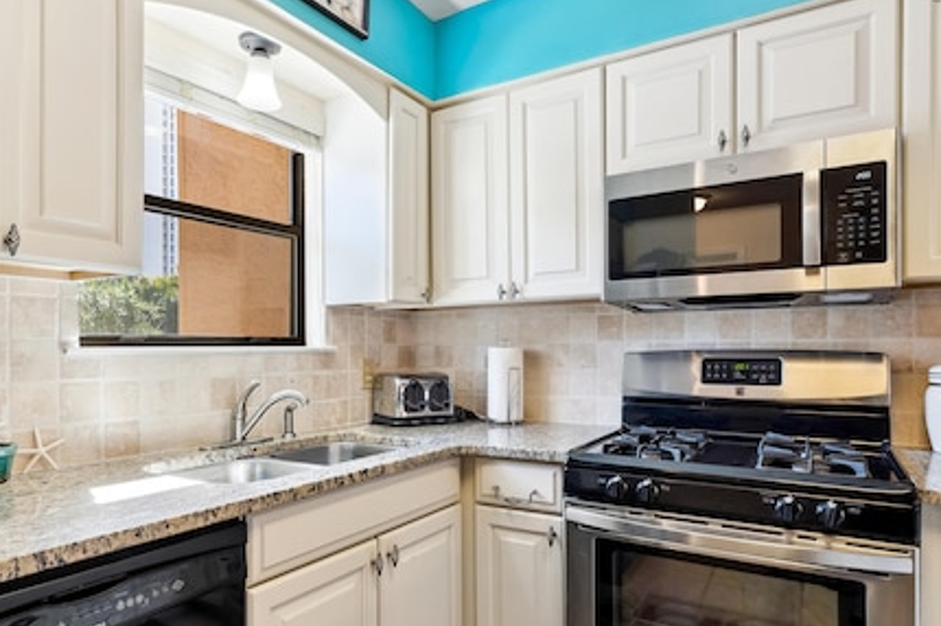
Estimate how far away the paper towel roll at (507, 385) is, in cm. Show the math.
Edge pixels: (505, 346), (504, 423)
Physical size ≈ 30.8 cm
Size in pixels = √((505 - 504)² + (423 - 346)²) = 77 px
Focal length ≈ 610 px
Depth = focal length × physical size / size in pixels = 610 × 30.8 / 77 = 244.0 cm
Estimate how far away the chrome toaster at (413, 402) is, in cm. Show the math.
Edge pixels: (371, 399), (453, 398)
Physical size ≈ 33.8 cm
Size in pixels = √((453 - 371)² + (399 - 398)²) = 82 px
Depth = focal length × physical size / size in pixels = 610 × 33.8 / 82 = 251.4 cm
